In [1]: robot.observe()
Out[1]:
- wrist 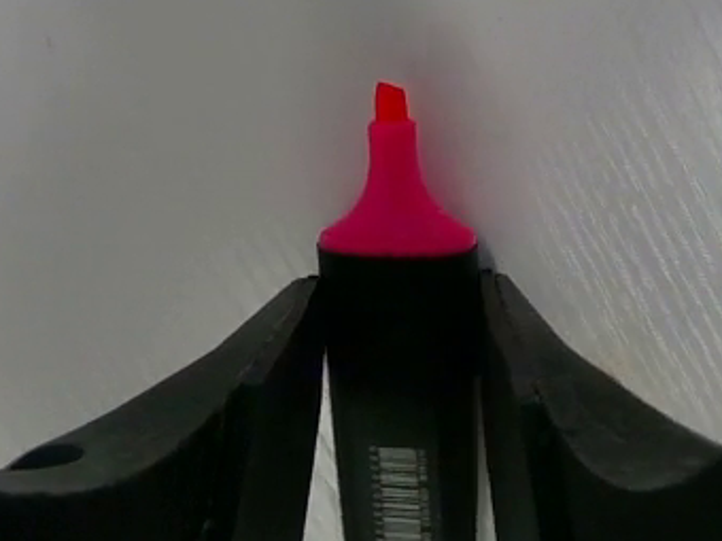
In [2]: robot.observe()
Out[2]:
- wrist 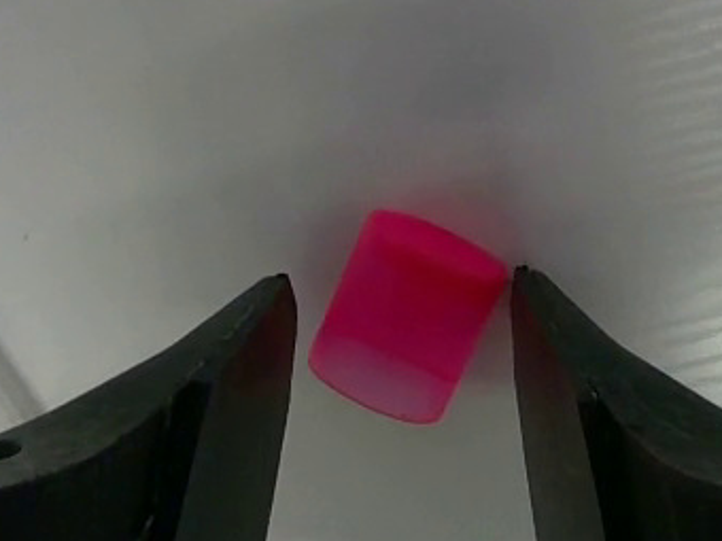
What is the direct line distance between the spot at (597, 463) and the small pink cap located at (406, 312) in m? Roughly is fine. Roughly 0.07 meters in a straight line.
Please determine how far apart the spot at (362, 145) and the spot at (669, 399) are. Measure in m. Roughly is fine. approx 0.08 meters
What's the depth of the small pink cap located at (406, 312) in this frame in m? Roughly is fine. The depth is 0.15 meters.
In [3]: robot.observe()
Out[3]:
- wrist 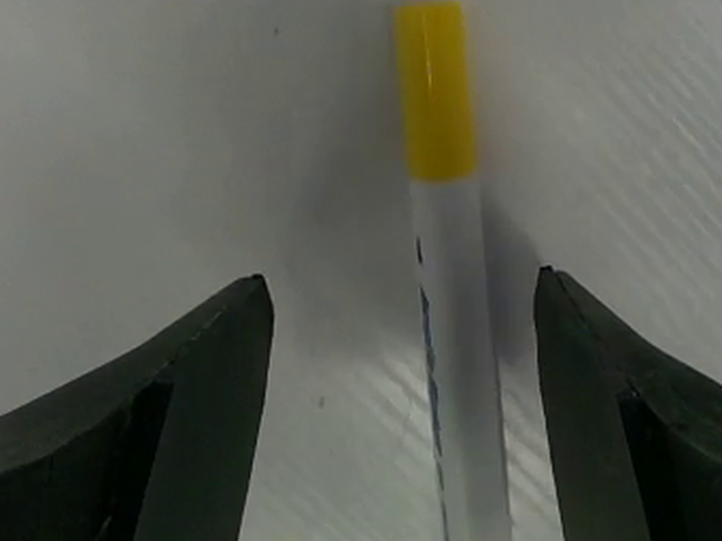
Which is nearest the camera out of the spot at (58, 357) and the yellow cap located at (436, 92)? The yellow cap located at (436, 92).
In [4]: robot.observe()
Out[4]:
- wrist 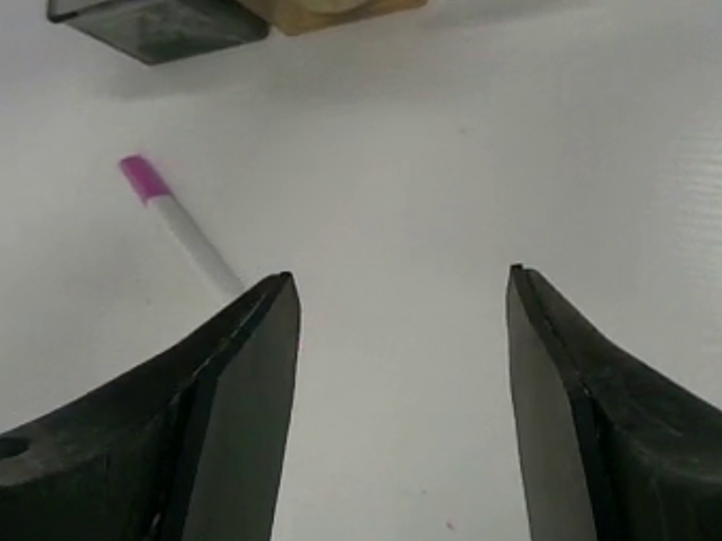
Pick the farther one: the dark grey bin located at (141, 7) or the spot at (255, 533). The dark grey bin located at (141, 7) is the farther one.
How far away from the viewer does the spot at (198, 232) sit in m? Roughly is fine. Approximately 0.39 meters.
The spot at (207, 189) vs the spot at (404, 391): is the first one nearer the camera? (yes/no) no
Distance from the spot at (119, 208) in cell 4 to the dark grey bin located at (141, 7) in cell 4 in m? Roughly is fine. I'd say 0.10 meters.
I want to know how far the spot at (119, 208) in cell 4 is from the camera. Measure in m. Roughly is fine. Roughly 0.42 meters from the viewpoint.
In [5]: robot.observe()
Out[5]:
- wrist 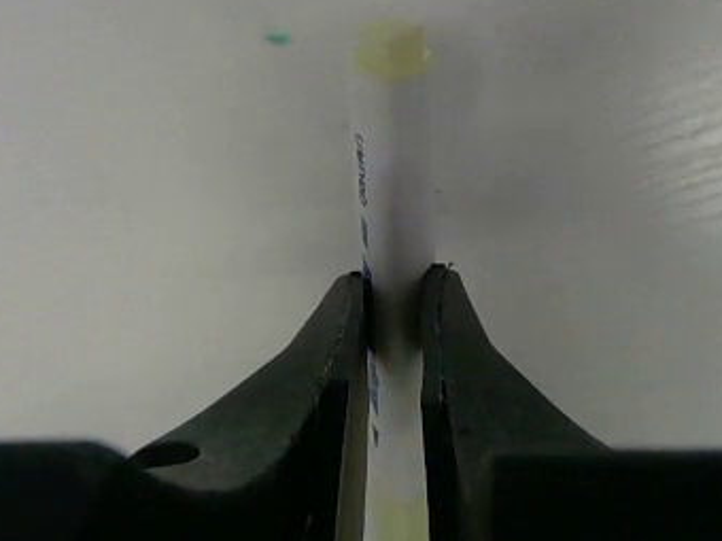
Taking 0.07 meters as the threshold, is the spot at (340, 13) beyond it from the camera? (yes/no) yes
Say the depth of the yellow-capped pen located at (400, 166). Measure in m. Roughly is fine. That's 0.17 meters.
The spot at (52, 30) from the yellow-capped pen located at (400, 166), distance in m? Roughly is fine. Somewhere around 0.08 meters.
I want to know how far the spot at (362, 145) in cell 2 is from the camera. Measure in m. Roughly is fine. Maybe 0.15 meters.
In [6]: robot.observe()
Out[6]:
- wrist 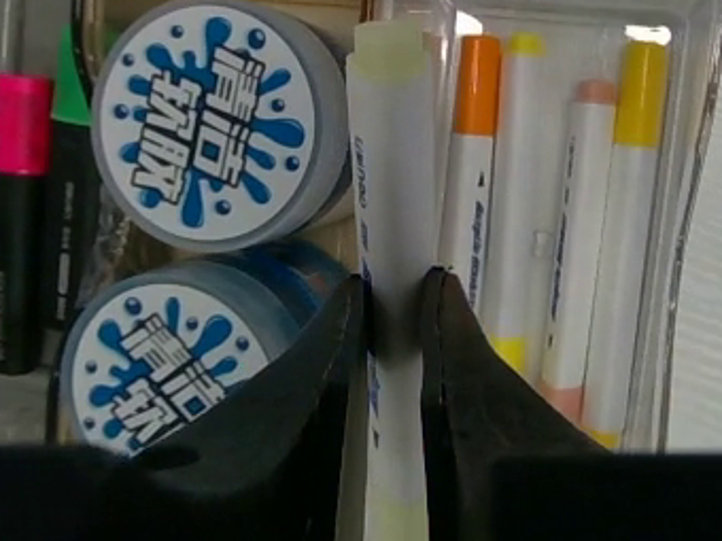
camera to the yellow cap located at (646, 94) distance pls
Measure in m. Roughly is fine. That's 0.23 meters.
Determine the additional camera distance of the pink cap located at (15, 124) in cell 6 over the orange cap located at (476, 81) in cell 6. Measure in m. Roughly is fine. The gap is 0.04 meters.
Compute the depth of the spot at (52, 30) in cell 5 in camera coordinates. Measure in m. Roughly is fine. 0.18 meters, roughly.
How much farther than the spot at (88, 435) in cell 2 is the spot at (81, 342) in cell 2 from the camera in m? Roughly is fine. Roughly 0.10 meters farther from the camera.
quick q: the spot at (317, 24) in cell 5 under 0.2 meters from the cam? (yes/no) yes
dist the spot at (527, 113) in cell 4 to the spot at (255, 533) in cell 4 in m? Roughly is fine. Close to 0.26 meters.
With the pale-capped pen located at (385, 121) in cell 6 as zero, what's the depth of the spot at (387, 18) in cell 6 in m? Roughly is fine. That's about 0.08 meters.
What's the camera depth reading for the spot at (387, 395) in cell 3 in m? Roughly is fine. That's 0.17 meters.
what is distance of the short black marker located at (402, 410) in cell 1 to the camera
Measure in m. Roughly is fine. 0.14 meters.
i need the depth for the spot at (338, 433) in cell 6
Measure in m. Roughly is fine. Approximately 0.08 meters.
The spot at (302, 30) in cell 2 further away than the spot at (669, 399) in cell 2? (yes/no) yes
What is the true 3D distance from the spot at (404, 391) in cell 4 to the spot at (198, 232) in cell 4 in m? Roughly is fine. That's roughly 0.13 meters.
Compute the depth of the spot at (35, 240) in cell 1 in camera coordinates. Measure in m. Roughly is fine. Around 0.17 meters.
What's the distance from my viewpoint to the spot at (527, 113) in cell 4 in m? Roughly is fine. Maybe 0.33 meters.
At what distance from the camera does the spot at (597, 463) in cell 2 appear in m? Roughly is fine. Roughly 0.08 meters.
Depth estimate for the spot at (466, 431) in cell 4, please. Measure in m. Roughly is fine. It's 0.32 meters away.
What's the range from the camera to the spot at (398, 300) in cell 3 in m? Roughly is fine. It's roughly 0.16 meters from the lens.
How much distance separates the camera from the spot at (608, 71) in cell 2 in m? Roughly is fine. Roughly 0.14 meters from the viewpoint.
